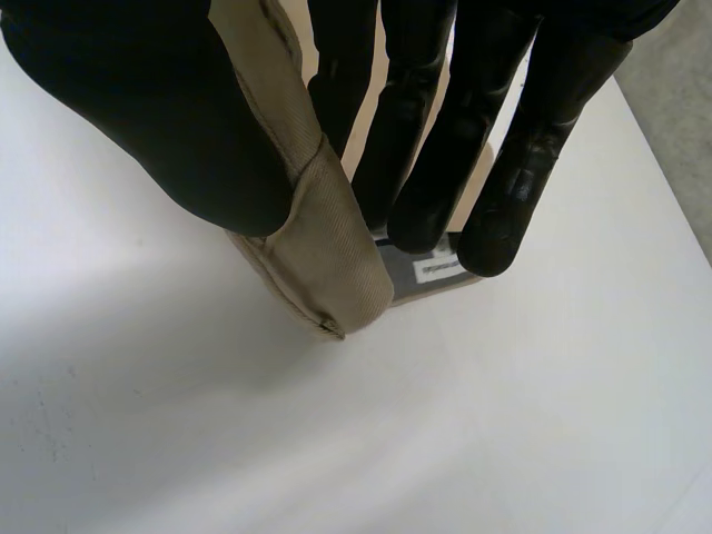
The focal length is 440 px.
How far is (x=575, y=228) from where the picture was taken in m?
0.527

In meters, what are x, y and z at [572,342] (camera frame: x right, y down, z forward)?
(0.233, 0.083, 0.461)

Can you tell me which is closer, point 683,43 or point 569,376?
point 569,376

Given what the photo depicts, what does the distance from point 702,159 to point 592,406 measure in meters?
0.417

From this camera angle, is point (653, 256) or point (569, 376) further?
point (653, 256)

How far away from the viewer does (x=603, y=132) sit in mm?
607

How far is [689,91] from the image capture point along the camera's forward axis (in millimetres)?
608

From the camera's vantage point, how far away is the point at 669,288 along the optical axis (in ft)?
1.888

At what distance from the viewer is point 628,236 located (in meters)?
0.568

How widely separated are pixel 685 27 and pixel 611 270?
366mm

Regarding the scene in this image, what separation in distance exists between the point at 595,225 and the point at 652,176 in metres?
0.175

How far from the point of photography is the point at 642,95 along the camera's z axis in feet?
2.140

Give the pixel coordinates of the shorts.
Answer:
(322, 246)

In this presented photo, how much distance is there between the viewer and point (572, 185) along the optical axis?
54.4cm

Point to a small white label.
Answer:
[435, 269]

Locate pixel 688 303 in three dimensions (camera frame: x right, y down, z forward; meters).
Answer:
(0.450, 0.053, 0.581)

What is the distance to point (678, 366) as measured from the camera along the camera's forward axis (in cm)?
54.3

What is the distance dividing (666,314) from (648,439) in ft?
0.560
